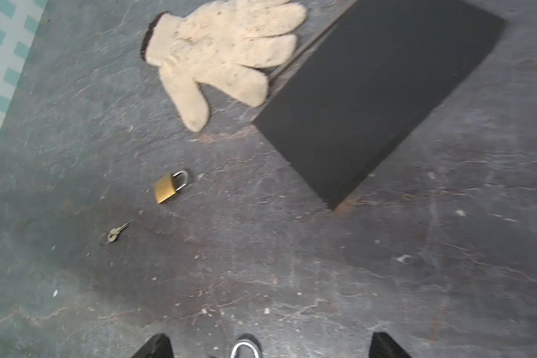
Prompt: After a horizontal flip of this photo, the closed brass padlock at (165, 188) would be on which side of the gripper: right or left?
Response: Right

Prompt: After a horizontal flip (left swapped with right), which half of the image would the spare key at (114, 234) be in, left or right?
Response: Right

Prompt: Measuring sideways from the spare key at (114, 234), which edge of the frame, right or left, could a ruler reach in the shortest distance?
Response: Left

